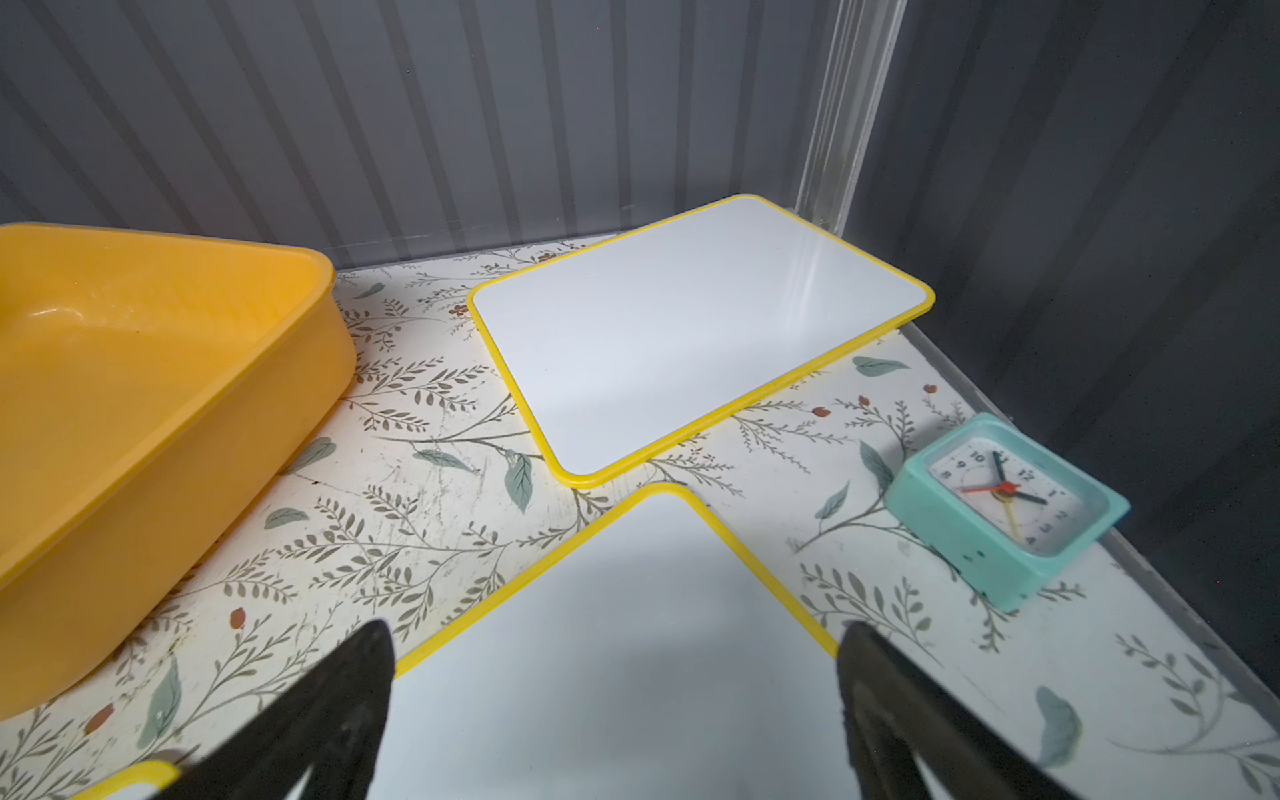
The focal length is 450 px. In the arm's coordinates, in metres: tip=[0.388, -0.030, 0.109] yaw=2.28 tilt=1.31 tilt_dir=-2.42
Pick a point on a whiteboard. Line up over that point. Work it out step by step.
Whiteboard: pixel (637, 337)
Where the gripper would land: (634, 763)
Offset right in the picture: about 0.005 m
Offset up in the picture: about 0.225 m
Picture right, in the arm's axes = (cos(yaw), sin(yaw)) = (cos(2.28), sin(2.28)) = (-0.651, 0.759)
Picture up, in the arm's axes = (-sin(yaw), cos(yaw)) = (-0.759, -0.651)
Move = offset right * picture right + offset up * picture up = 0.005 * (-0.651, 0.759) + 0.225 * (-0.759, -0.651) = (-0.174, -0.143) m
Goal = tip + move = (0.388, -0.030) + (-0.174, -0.143) = (0.214, -0.173) m
Length of the move = sqrt((-0.174)^2 + (-0.143)^2) = 0.225 m
Lined up before moving (within 0.02 m)? 0.225 >= 0.02, so no
